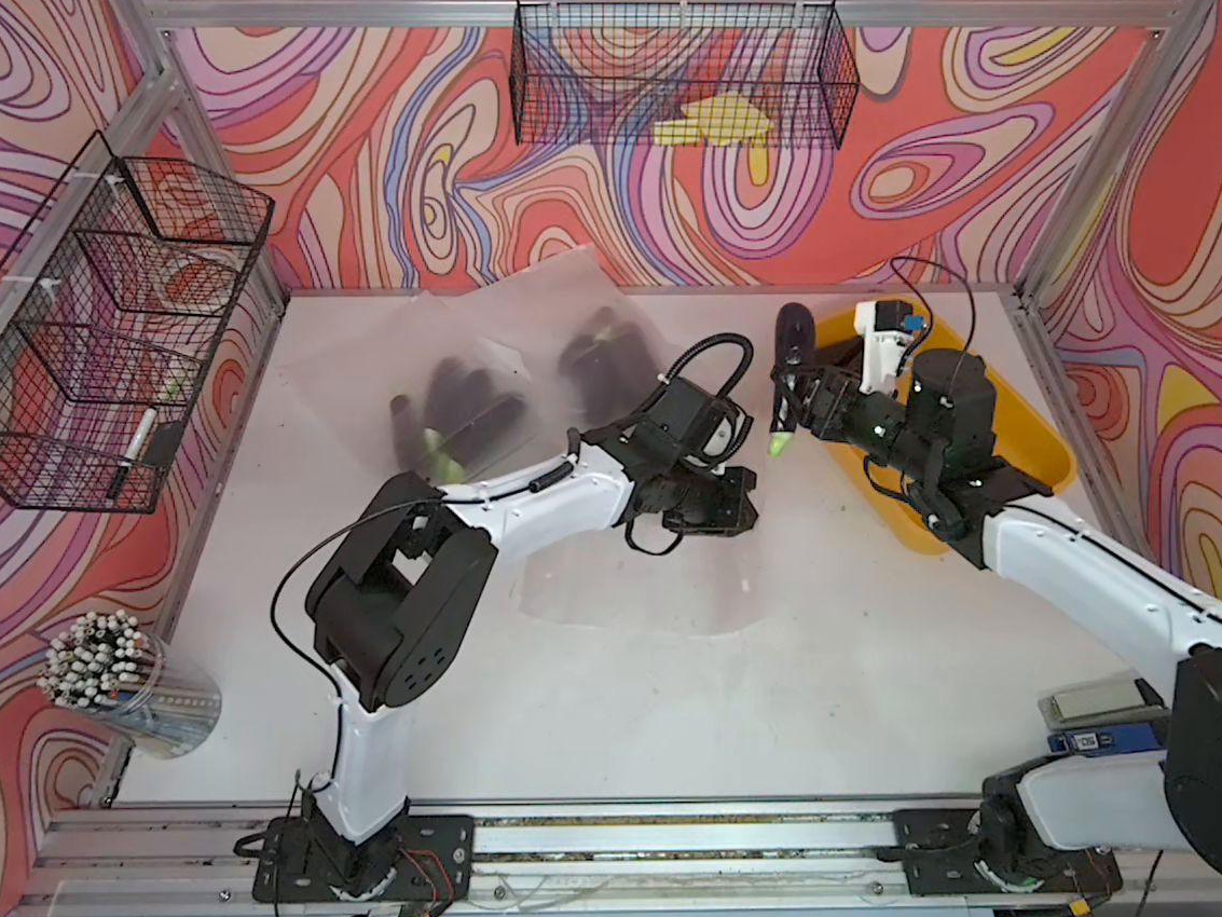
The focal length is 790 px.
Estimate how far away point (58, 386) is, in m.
0.742
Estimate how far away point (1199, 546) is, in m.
0.908
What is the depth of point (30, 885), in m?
0.739
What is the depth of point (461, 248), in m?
1.210
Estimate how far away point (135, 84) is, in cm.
91.6
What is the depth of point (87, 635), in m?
0.701
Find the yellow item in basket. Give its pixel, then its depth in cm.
(718, 119), 92.7 cm
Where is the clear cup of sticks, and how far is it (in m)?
(110, 666), 0.693 m
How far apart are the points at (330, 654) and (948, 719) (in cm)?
64.7
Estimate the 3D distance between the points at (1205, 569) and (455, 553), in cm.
88.1
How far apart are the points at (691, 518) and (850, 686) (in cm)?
26.9
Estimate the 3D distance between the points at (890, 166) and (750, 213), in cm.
20.3
